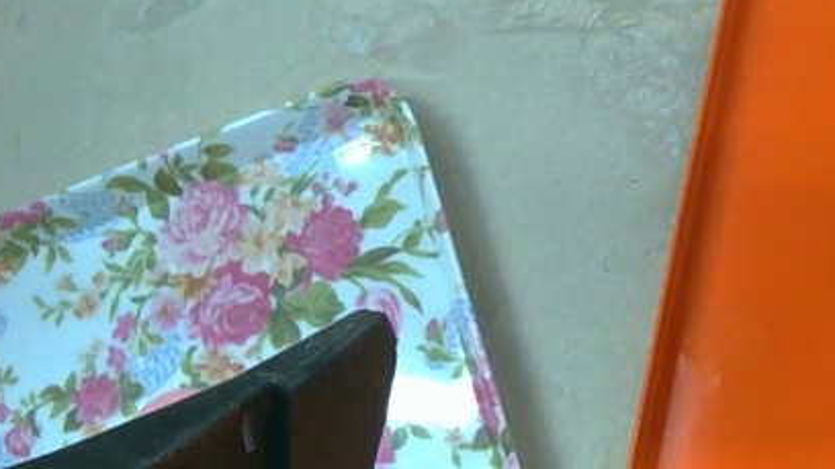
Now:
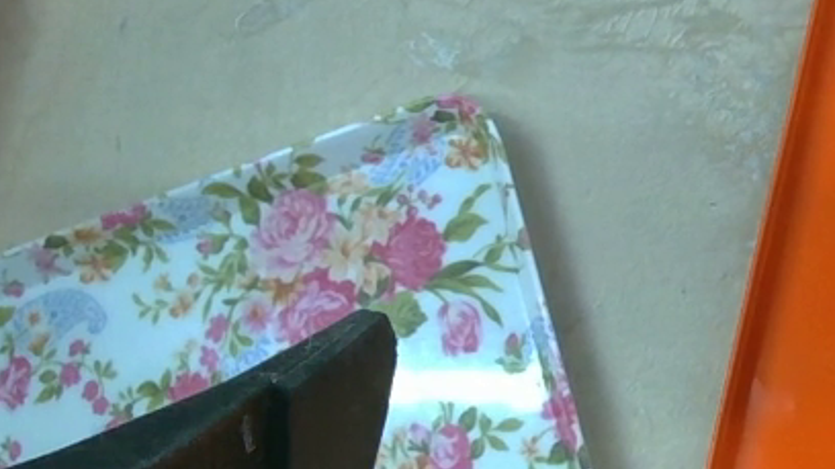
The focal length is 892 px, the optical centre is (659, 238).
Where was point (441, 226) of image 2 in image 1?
[358, 213]
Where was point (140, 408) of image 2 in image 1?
[48, 413]
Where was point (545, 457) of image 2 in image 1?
[469, 444]
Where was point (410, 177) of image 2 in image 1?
[325, 164]
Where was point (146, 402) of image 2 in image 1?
[50, 407]
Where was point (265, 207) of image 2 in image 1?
[173, 201]
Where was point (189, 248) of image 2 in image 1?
[94, 246]
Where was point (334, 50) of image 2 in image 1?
[244, 39]
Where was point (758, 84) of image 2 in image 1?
[676, 61]
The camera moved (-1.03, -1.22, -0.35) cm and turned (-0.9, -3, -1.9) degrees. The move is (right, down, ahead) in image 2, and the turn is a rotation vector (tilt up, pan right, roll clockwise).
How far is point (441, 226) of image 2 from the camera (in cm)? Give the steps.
In image 1: (358, 213)
Lens distortion: small
Corrected for the turn = (358, 213) rotated by (0.9, 3, 1.9) degrees = (410, 190)
Shift in y = 190 - 226 = -36 px
Pixels from centre = 190 - 238 = -48 px
Depth = (focal length · move down - pixels from centre · move ahead) / shift = (892 · (-1.22) - (-48) · (-0.35)) / (-36) = (-1088.24 - 16.8) / (-36) = -1105.04 / (-36) = 30.7 cm
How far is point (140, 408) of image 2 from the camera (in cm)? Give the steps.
In image 1: (48, 413)
Lens distortion: too large to triangulate
Estimated depth ≈ 31.6 cm
